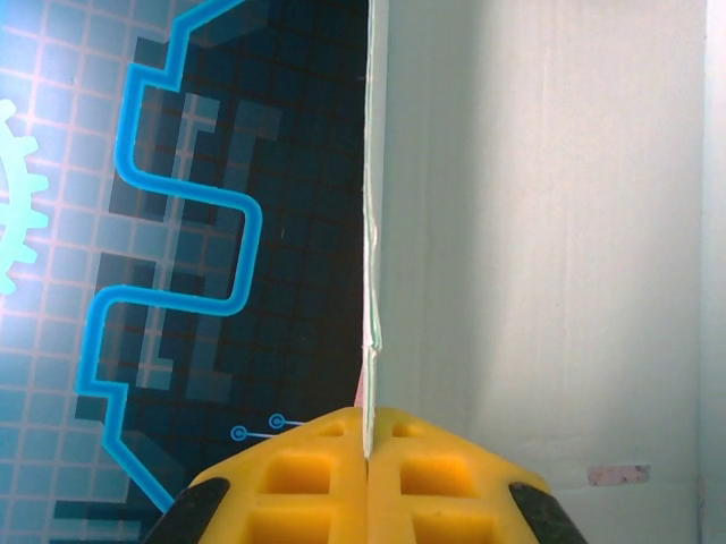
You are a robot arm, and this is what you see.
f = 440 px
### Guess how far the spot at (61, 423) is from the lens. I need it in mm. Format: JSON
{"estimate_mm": 451}

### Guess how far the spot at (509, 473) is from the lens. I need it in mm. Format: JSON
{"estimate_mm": 67}

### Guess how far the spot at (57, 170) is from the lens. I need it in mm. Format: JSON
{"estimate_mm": 426}

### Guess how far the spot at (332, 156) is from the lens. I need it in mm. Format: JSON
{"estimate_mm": 483}

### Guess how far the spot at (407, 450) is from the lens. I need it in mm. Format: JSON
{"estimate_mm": 72}

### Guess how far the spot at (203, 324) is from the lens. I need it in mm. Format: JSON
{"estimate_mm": 472}

